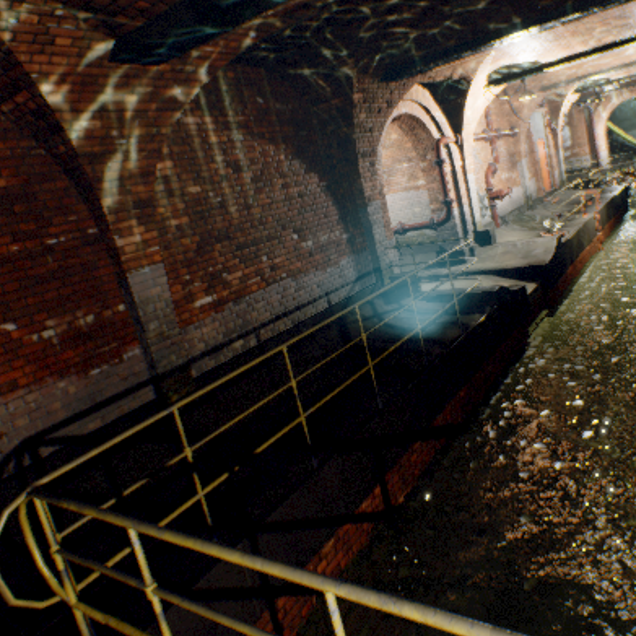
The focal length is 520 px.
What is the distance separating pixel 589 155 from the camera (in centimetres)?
2811

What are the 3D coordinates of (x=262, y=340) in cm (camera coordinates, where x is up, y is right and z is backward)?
(-29, -77, -800)

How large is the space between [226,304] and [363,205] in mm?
3707

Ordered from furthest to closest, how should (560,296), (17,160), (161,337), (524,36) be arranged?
(560,296) → (524,36) → (161,337) → (17,160)

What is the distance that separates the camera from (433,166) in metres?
13.1

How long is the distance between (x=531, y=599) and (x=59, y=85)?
973cm

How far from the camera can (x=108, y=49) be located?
500 centimetres

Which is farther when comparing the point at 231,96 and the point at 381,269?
the point at 381,269

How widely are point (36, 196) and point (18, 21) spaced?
1.85 meters

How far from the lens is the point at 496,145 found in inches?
618

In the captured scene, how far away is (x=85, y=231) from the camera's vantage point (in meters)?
6.08

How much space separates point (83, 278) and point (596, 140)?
29920 millimetres

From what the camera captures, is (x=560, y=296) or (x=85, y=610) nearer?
(x=85, y=610)

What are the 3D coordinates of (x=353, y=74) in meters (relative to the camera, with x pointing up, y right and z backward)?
(3.93, 0.60, -7.99)

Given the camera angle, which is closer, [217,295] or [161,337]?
[161,337]

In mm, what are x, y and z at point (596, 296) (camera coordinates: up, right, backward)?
(699, 8913, -15594)

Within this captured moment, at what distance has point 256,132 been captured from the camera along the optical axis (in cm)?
799

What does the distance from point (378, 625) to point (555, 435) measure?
25.6ft

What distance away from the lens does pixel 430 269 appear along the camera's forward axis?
551 inches

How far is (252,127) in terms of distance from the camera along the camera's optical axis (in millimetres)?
7939

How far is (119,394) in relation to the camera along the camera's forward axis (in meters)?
6.37

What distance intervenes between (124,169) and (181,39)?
67.9 inches

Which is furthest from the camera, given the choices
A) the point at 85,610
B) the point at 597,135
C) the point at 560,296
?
the point at 597,135
